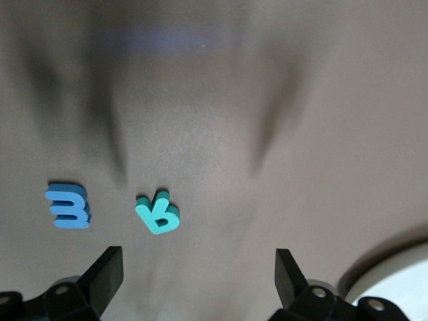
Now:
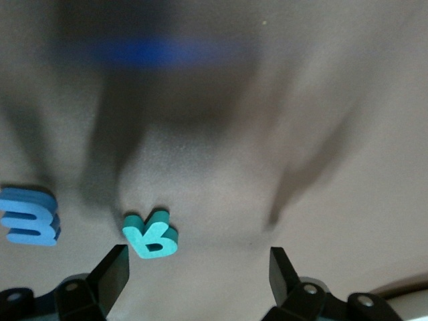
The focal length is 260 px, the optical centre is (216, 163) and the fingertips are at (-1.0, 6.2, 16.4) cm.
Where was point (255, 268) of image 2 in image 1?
[249, 239]
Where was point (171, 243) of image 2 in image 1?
[174, 217]
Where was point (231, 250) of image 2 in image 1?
[224, 222]
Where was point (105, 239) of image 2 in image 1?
[123, 219]
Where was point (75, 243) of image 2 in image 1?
[102, 223]
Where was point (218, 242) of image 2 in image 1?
[212, 215]
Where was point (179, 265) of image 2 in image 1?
[185, 240]
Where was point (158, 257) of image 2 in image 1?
[166, 232]
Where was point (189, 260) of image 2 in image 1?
[192, 232]
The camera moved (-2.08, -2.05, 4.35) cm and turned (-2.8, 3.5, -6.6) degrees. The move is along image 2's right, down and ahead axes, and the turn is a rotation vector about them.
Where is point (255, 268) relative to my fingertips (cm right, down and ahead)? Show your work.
Match in image 1: (249, 239)
Lens distortion: small
Without the rotation = (249, 239) rotated by (2.8, -3.5, 6.6) degrees = (225, 227)
Disparity in y = 227 - 268 = -41 px
Pixels from centre = 227 - 163 = 64 px
Depth = (focal length * move down - pixels from centre * move ahead) / disparity = (260 * (-2.05) - 64 * 4.35) / (-41) = (-533 - 278.4) / (-41) = -811.4 / (-41) = 19.8 cm
Right of the camera = (x - centre x) * depth / focal length = (255 - 216) * 19.8 / 260 = 3.0 cm
Down from the camera = (y - centre y) * depth / focal length = (268 - 163) * 19.8 / 260 = 8.0 cm
From the fingertips = (right, down, depth) - fingertips = (3.0, 8.0, 19.8) - (-1.0, 6.2, 16.4) = (4.0, 1.8, 3.4) cm
Between the fingers? no
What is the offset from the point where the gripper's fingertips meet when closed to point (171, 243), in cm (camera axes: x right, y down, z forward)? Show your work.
Match in image 1: (174, 217)
Lens distortion: small
Without the rotation = (174, 217) rotated by (2.8, -3.5, 6.6) degrees = (153, 198)
Disparity in y = 198 - 243 = -45 px
Pixels from centre = 198 - 163 = 35 px
Depth = (focal length * move down - pixels from centre * move ahead) / disparity = (260 * (-2.05) - 35 * 4.35) / (-45) = (-533 - 152.25) / (-45) = -685.25 / (-45) = 15.2 cm
Right of the camera = (x - centre x) * depth / focal length = (171 - 216) * 15.2 / 260 = -2.6 cm
Down from the camera = (y - centre y) * depth / focal length = (243 - 163) * 15.2 / 260 = 4.7 cm
From the fingertips = (right, down, depth) - fingertips = (-2.6, 4.7, 15.2) - (-1.0, 6.2, 16.4) = (-1.6, -1.5, -1.2) cm
Between the fingers? maybe
